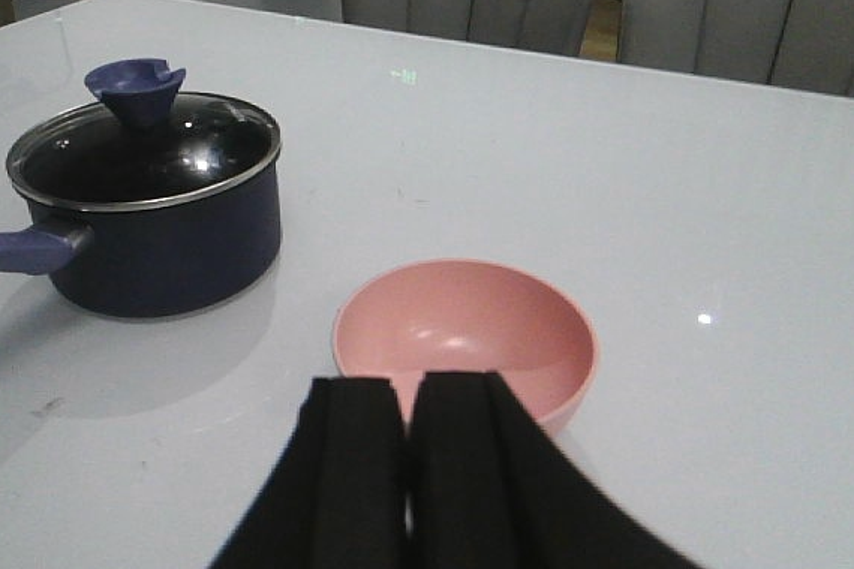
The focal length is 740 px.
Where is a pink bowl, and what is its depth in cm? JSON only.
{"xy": [426, 316], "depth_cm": 43.9}
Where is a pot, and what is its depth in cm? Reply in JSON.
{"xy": [152, 199], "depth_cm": 42.7}
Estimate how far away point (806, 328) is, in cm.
47.0
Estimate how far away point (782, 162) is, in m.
0.664
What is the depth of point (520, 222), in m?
0.578
